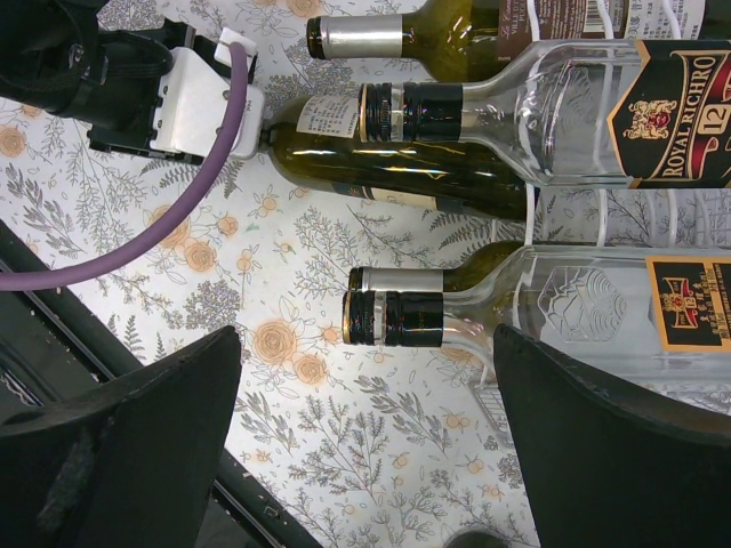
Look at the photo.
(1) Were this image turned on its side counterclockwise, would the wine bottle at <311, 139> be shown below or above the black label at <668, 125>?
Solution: below
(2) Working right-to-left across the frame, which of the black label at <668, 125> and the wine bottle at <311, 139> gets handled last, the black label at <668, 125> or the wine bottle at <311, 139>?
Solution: the wine bottle
